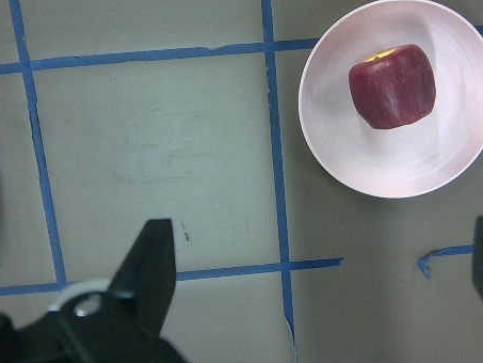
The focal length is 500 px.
To get closer to the apple, which way should the gripper slide sideways in the camera's view, right or left?
right
In the camera's view, which way, right or left, should the apple be pushed to move it toward the gripper?
left
Suppose a robot drags the plate @ (449, 143) a little to the right. Relative to the image, is that away from the centre or toward the centre?
away from the centre
